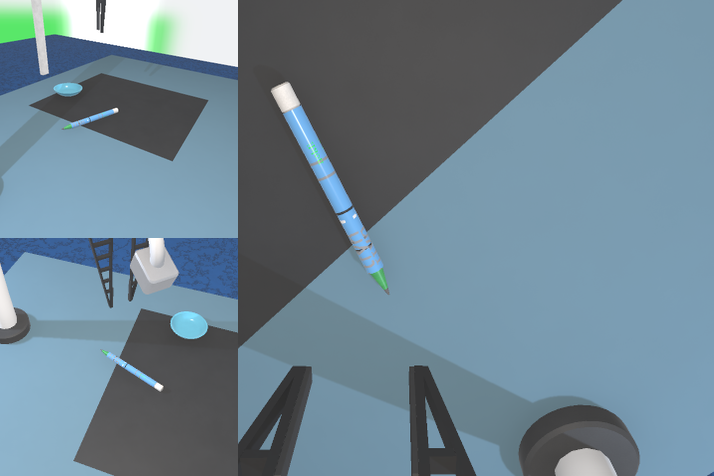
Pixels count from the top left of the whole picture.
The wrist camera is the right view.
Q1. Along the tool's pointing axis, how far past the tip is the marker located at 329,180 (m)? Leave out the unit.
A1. 0.18

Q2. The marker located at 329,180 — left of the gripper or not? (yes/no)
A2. yes

